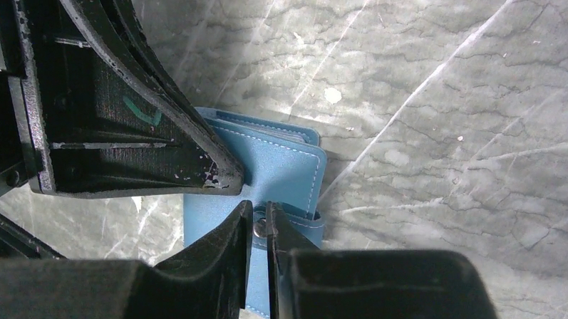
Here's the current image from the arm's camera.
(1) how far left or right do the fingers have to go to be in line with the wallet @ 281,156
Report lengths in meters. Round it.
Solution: Right by 0.01 m
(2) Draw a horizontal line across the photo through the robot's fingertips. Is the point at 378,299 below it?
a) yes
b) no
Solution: a) yes
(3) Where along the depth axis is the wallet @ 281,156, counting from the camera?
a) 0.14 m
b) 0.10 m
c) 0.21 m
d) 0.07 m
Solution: a) 0.14 m
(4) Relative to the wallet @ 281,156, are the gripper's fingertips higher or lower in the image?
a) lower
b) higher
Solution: a) lower
